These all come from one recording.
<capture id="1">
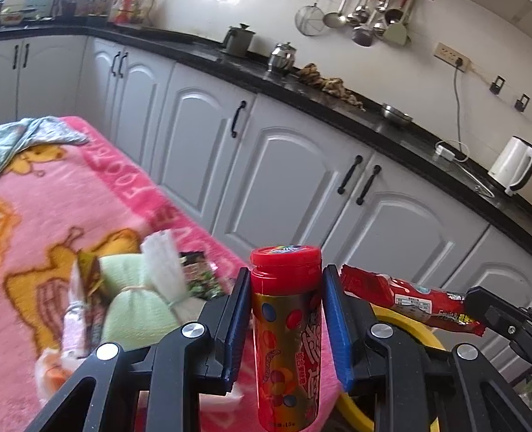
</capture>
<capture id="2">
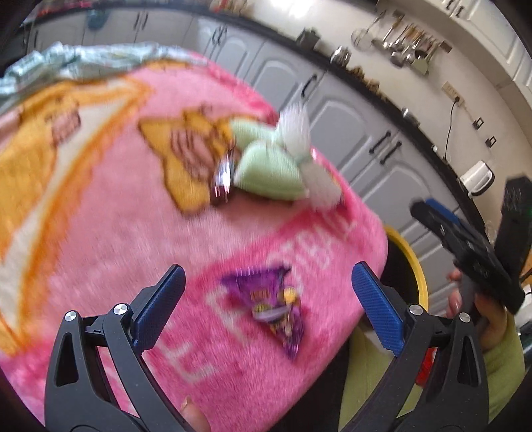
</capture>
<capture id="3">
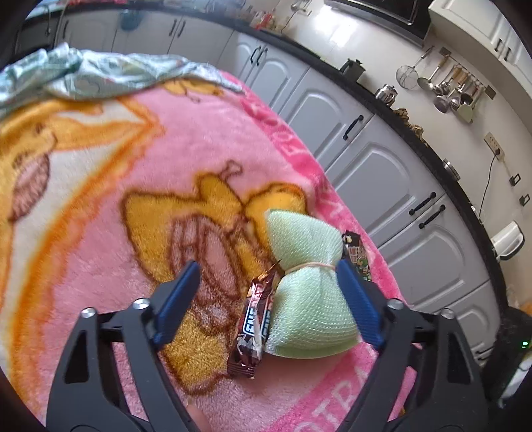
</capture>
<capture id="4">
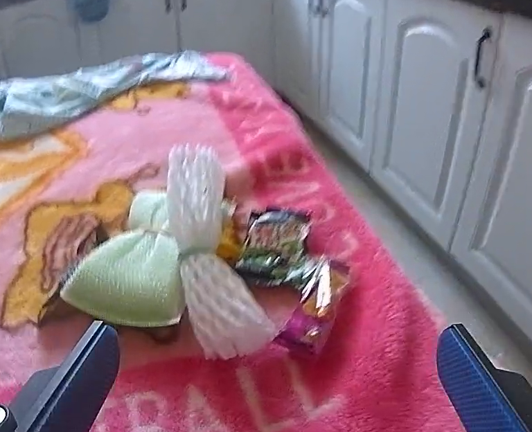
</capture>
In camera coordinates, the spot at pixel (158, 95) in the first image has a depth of 41 inches.
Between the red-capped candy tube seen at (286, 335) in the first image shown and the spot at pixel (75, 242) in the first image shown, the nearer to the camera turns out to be the red-capped candy tube seen at (286, 335) in the first image shown.
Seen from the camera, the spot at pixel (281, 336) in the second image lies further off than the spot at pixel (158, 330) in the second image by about 3 inches.
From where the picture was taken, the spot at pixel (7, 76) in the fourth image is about 57 inches away.
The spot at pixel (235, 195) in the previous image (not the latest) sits 8 inches from the camera.
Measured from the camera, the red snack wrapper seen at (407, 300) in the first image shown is 6 inches away.
